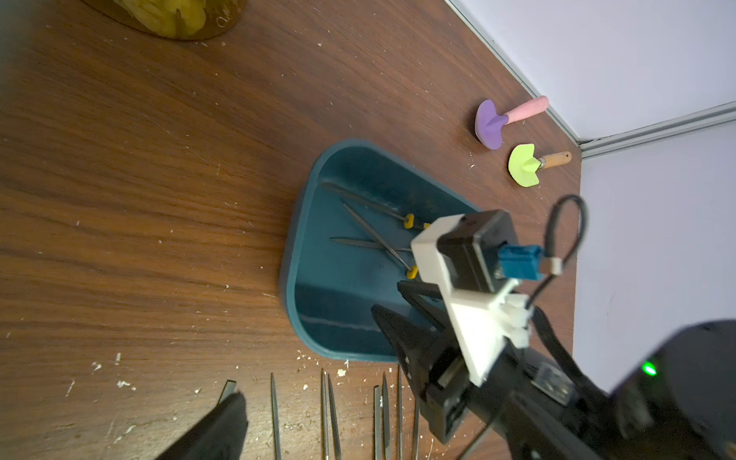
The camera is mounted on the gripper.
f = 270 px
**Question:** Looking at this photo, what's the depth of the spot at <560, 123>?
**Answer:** Approximately 25.7 inches

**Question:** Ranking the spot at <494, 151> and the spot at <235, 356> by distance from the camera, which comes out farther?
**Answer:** The spot at <494, 151>

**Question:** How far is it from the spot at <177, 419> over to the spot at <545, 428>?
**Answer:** Approximately 9.7 inches

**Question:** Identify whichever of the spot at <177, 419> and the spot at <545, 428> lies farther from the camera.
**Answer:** The spot at <177, 419>

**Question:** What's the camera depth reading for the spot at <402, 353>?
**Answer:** Approximately 7.8 inches

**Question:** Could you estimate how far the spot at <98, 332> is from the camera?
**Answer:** Approximately 7.0 inches

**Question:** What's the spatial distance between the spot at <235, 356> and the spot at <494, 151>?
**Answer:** Approximately 18.7 inches

